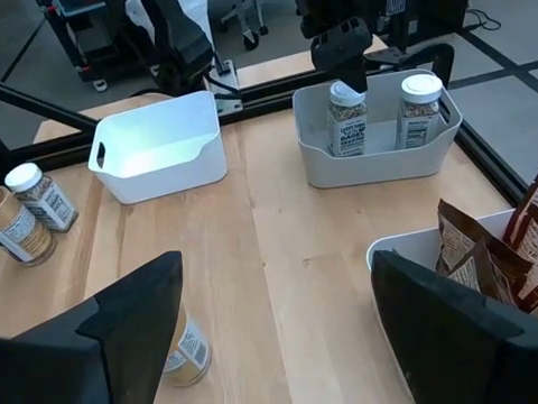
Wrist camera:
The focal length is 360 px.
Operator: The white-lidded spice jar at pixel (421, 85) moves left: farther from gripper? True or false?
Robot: false
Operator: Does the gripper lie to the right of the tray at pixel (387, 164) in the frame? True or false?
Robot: false
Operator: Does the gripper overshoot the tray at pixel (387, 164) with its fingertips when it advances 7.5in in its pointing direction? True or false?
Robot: false
